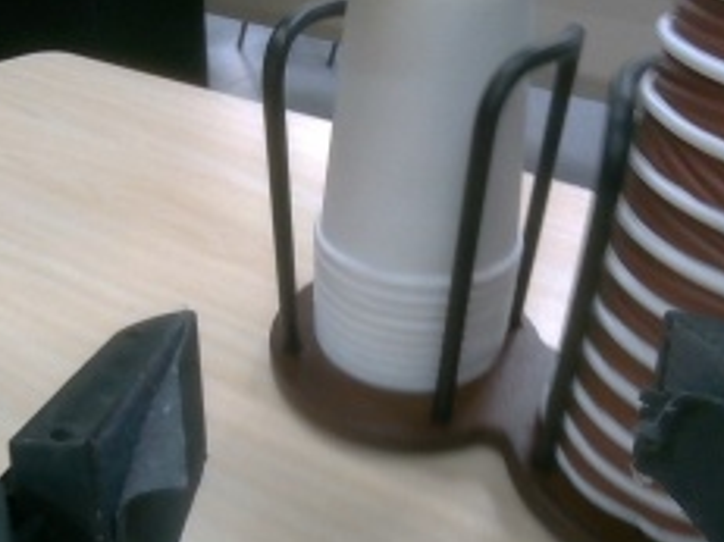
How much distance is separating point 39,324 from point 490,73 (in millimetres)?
213

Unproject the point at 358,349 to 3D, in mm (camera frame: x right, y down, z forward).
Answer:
(-1, 28, 242)

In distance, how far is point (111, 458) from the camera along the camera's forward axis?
67 millimetres

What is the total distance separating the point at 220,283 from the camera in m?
0.318

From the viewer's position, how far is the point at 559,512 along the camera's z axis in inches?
8.02

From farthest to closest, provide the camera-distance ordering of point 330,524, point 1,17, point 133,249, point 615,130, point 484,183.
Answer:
point 1,17 > point 133,249 > point 330,524 > point 484,183 > point 615,130

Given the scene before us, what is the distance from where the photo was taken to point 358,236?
0.222m

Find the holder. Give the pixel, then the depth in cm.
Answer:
(390,408), 23.8 cm

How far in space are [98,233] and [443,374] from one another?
216 millimetres

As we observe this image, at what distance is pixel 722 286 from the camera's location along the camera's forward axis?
0.149 m

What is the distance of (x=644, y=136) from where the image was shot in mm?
162

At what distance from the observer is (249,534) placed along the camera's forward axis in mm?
206

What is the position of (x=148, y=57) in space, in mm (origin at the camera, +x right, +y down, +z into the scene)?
(-395, -395, 1285)

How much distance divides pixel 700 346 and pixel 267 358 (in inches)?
8.31

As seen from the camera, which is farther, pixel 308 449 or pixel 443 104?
pixel 308 449

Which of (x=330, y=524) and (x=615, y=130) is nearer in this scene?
(x=615, y=130)

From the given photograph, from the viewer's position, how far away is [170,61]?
1316 millimetres

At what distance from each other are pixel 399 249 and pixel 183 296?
0.133m
